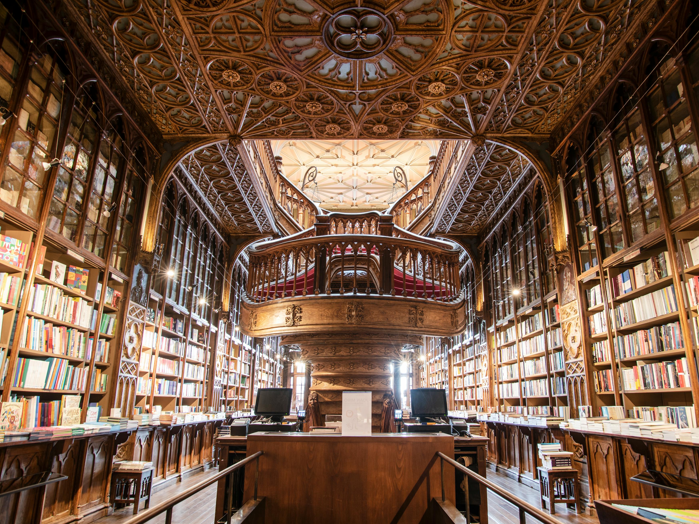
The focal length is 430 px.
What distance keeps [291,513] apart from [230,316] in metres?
7.26

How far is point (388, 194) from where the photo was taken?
1866 centimetres

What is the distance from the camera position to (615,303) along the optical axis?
470 centimetres

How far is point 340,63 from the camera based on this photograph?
5.02 metres

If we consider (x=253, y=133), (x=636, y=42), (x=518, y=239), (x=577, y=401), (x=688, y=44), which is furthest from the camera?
(x=518, y=239)

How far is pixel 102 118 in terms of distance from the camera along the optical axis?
4.93 meters

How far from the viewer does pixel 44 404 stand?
3970mm

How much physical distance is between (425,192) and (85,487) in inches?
351

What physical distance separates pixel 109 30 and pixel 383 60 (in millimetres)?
2890

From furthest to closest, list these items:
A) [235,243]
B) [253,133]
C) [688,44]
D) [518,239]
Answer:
[235,243] > [518,239] > [253,133] > [688,44]

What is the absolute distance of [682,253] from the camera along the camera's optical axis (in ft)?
11.9

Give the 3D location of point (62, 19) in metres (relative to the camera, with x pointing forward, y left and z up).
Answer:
(4.08, 2.68, 2.27)

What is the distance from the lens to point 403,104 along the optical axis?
5693 millimetres

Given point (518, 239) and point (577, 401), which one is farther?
point (518, 239)

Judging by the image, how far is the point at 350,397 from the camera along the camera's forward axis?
11.6 ft

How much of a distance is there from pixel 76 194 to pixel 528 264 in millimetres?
6622

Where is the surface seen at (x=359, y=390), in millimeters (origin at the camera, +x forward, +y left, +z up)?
(5577, -130, -1666)

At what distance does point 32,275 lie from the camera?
12.3 ft

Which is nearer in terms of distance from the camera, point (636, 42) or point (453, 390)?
point (636, 42)

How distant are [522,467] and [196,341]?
6143mm

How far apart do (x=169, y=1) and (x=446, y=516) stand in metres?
4.95

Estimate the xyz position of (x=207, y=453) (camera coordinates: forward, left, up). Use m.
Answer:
(8.35, 2.73, -3.68)

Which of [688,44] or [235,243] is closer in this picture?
[688,44]
